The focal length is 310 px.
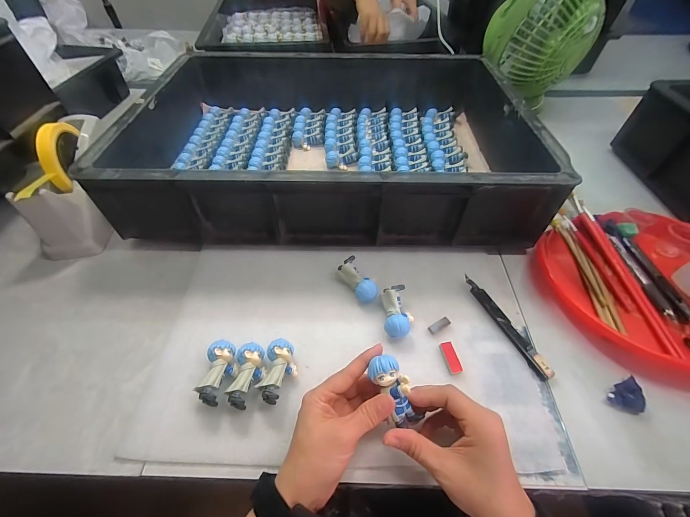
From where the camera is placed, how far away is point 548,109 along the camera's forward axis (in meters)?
0.684

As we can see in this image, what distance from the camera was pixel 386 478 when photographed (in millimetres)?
285

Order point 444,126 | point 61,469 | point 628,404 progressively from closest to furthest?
point 61,469 < point 628,404 < point 444,126

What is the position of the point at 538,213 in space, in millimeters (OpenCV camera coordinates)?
(252, -58, 408)

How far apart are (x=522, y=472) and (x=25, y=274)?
63.3 centimetres

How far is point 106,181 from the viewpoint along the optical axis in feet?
1.176

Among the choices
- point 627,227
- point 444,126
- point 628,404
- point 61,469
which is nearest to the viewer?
point 61,469

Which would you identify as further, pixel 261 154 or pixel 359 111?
pixel 359 111

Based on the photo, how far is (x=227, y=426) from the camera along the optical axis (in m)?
0.305

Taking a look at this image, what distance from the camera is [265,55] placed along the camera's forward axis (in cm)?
59.7

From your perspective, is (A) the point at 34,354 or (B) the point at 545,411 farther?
(A) the point at 34,354

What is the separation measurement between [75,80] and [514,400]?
35.03 inches

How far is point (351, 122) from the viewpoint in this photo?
24.80 inches

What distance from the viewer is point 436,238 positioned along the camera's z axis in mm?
444

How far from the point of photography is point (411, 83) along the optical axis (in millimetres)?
624

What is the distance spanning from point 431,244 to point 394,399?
24.2cm

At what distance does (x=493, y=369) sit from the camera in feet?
1.113

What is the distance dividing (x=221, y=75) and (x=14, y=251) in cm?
45.4

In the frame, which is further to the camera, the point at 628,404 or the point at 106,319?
the point at 106,319

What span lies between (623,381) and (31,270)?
0.734 m

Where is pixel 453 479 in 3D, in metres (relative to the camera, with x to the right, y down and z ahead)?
(0.084, 0.171, 0.242)

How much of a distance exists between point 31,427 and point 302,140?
54.0cm

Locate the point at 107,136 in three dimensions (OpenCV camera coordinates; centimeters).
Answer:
(-30.6, -15.7, 40.2)
